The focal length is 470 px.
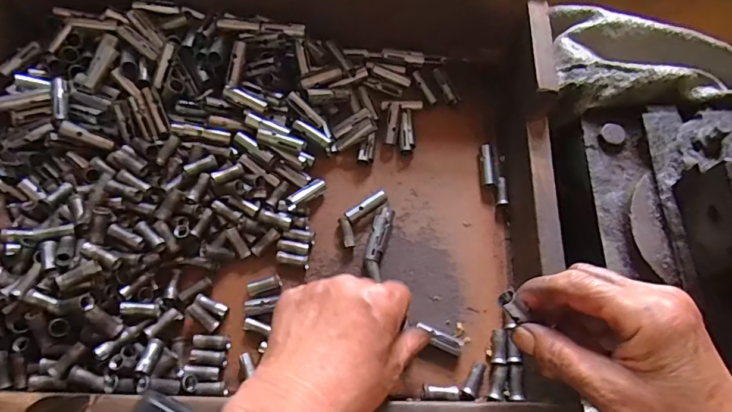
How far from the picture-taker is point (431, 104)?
42.1cm

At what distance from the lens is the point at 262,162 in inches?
14.89

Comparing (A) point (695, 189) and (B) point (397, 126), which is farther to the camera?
(B) point (397, 126)

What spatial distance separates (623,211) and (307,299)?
0.813ft

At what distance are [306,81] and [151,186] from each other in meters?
0.15

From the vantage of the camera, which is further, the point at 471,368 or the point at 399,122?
the point at 399,122

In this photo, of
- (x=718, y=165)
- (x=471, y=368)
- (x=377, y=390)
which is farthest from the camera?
(x=471, y=368)

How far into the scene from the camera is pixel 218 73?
1.248ft

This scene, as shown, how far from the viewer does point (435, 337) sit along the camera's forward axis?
0.35 m

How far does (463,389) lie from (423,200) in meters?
0.15

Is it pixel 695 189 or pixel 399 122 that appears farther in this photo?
pixel 399 122

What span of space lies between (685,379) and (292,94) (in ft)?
1.05

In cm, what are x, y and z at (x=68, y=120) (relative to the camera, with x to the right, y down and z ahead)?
(-22.4, -6.4, 35.4)

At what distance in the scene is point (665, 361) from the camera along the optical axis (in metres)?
0.22

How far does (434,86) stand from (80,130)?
29.3cm

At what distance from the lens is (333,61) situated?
0.41 m

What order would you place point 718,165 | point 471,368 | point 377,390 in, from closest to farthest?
point 377,390 < point 718,165 < point 471,368

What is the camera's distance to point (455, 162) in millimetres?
406

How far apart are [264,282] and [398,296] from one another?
12.0 cm

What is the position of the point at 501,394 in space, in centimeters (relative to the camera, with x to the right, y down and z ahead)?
(9.6, 13.4, 33.4)

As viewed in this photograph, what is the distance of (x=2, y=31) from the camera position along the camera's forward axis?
406mm

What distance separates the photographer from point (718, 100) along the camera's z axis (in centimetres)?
36.9

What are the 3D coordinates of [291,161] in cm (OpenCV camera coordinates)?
(-6.1, -3.6, 38.3)
